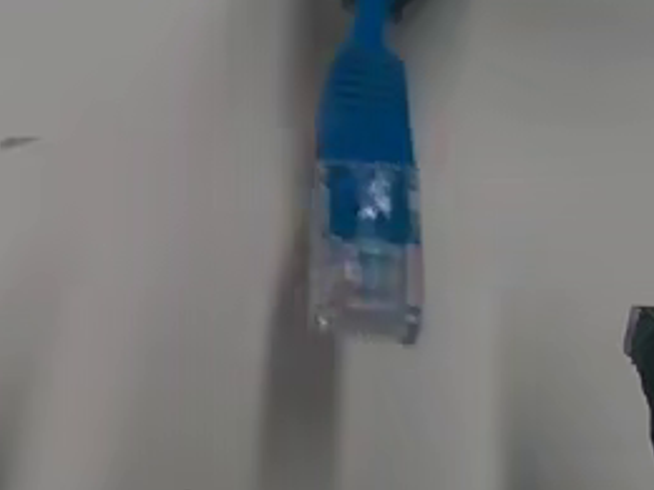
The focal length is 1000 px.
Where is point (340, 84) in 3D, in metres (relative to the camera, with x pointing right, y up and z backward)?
(0.002, 0.021, -0.131)

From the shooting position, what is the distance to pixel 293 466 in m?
0.148

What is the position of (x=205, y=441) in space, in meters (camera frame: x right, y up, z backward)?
(-0.019, -0.030, -0.149)

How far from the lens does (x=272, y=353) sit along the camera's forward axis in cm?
15.7

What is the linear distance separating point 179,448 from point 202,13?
9.0cm

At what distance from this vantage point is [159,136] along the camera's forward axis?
0.179 metres

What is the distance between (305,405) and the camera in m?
0.153

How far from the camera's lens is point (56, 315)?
160 mm

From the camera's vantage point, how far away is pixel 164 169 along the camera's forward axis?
17.5 centimetres

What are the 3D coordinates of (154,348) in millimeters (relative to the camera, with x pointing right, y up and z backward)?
(-28, -16, -157)

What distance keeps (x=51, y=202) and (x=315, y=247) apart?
0.073 metres

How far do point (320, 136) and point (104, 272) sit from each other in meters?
0.056

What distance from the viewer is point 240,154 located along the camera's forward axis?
0.578 feet

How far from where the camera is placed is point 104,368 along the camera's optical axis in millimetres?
155

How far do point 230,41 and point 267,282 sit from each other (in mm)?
54

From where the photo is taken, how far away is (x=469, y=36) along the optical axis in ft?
0.639
